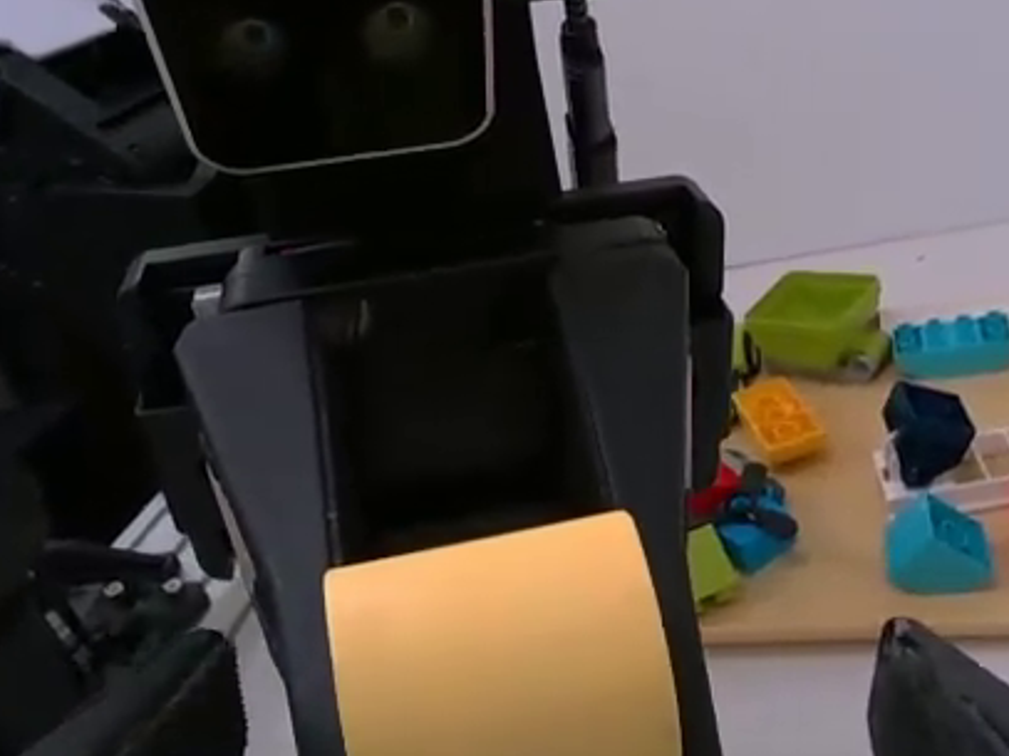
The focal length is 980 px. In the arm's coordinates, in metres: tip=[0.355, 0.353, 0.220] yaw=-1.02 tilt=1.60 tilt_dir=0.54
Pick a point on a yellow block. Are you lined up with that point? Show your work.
Yellow block: at (502, 663)
Where the gripper would land, going straight down: (552, 677)
Error right in the image ~ -0.004 m
Error up in the image ~ -0.002 m
Image right, in the arm's axes = (cos(yaw), sin(yaw)) = (cos(-1.02), sin(-1.02)) = (0.523, -0.852)
Image up, in the arm's axes = (-sin(yaw), cos(yaw)) = (0.852, 0.523)
Move = error right * image right + error up * image up = -0.004 * (0.523, -0.852) + (-0.002) * (0.852, 0.523) = (-0.004, 0.002) m
New position = tip + move = (0.355, 0.353) + (-0.004, 0.002) = (0.351, 0.355) m
Length of the move = sqrt((-0.004)**2 + 0.002**2) = 0.004 m
Lined up (within 0.02 m)? 0.004 < 0.02, so yes
